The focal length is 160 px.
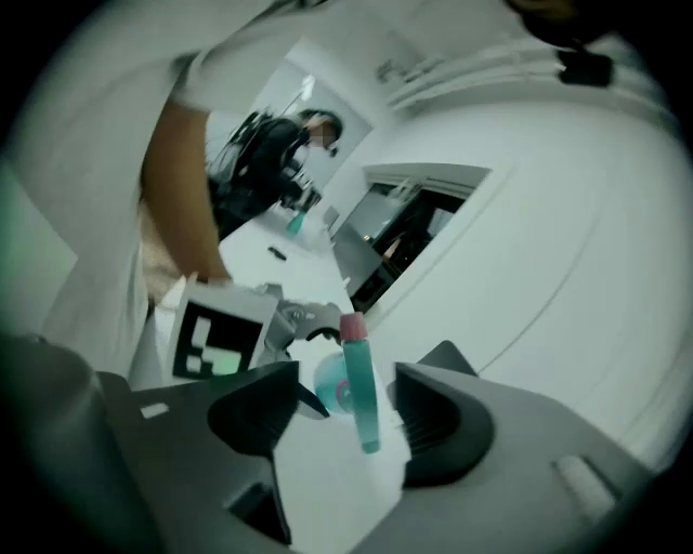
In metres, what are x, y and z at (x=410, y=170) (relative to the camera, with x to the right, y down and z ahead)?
(0.587, -0.993, 1.295)

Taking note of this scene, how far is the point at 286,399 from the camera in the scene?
7.5cm

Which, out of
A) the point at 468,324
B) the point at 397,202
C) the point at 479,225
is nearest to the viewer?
the point at 468,324

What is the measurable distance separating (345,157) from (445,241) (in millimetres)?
2279

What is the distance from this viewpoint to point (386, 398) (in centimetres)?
39.9

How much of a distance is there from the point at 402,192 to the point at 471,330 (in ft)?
4.706

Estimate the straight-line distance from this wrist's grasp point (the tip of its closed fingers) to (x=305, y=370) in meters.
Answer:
0.302

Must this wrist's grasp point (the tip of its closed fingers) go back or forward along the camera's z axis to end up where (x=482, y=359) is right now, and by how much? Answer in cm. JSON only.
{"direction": "forward", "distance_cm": 30.9}

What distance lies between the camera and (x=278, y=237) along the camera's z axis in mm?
826

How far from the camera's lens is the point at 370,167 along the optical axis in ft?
6.511

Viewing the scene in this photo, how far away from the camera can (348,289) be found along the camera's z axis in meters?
0.831

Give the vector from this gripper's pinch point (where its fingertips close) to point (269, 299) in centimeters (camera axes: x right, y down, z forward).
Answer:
(-5.0, -3.8, 0.5)

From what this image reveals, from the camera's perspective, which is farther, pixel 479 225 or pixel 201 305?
pixel 479 225

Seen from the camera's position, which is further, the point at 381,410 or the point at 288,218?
the point at 288,218

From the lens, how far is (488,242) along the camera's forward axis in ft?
1.737

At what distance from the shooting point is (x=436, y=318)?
608 mm

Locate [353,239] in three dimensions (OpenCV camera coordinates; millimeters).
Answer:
(40, -244, 1029)

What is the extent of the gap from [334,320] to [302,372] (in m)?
0.254

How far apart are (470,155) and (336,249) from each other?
1117 mm

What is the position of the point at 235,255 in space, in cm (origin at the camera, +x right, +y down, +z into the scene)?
(-37.8, -7.4, 48.9)

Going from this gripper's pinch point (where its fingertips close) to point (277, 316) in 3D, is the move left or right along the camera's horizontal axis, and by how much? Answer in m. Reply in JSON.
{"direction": "left", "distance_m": 0.048}

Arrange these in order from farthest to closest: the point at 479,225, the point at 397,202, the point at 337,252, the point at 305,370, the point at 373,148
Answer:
the point at 373,148, the point at 397,202, the point at 337,252, the point at 479,225, the point at 305,370

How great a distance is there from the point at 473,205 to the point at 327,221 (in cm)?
150.9

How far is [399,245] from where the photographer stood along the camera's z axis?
5.009 feet

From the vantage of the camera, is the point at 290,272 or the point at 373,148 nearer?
the point at 290,272

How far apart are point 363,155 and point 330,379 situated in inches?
111.87

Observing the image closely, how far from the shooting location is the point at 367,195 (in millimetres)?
2314
